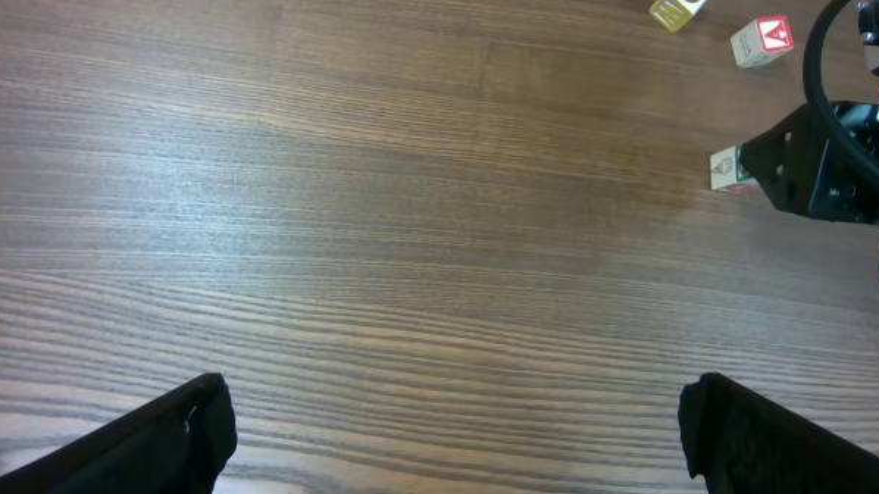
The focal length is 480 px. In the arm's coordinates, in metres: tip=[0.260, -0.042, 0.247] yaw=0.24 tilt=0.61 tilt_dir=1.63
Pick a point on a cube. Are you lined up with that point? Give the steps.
Cube: pixel (763, 40)
Where the gripper would land if lowered straight down: (418, 326)
Error right in the picture: about 0.277 m
Error up in the picture: about 0.234 m
Picture right, in the arm's axes = (cos(yaw), sin(yaw)) = (cos(0.24), sin(0.24)) = (0.971, 0.238)
Picture up, in the arm's axes = (-sin(yaw), cos(yaw)) = (-0.238, 0.971)
Move = error right * picture right + error up * picture up = 0.277 * (0.971, 0.238) + 0.234 * (-0.238, 0.971) = (0.213, 0.293) m
Goal = tip + move = (0.260, -0.042) + (0.213, 0.293) = (0.473, 0.251) m
Length of the move = sqrt(0.213^2 + 0.293^2) = 0.362 m
Lined up (within 0.02 m)? 0.362 >= 0.02, so no
